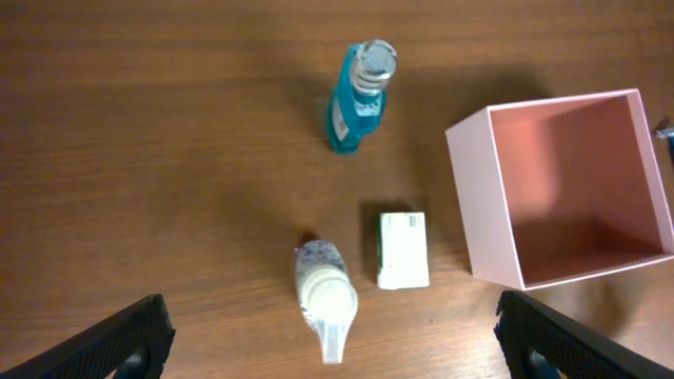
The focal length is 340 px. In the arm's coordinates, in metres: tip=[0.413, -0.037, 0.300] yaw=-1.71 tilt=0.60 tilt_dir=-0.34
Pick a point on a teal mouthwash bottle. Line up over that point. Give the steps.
Teal mouthwash bottle: at (369, 67)
Where the gripper would land: (303, 260)
Error right in the image: about 0.041 m
Error up in the image: about 0.144 m
Image right, in the arm's axes = (cos(yaw), sin(yaw)) = (cos(-1.71), sin(-1.71)) = (-0.139, -0.990)
Image up, in the arm's axes = (-sin(yaw), cos(yaw)) = (0.990, -0.139)
Move = error right * image right + error up * image up = 0.041 * (-0.139, -0.990) + 0.144 * (0.990, -0.139) = (0.137, -0.061) m
Goal = tip + move = (0.413, -0.037) + (0.137, -0.061) = (0.550, -0.098) m
Distance to move = sqrt(0.137^2 + (-0.061)^2) = 0.150 m
Lined up before moving (within 0.02 m)? 0.150 >= 0.02, so no
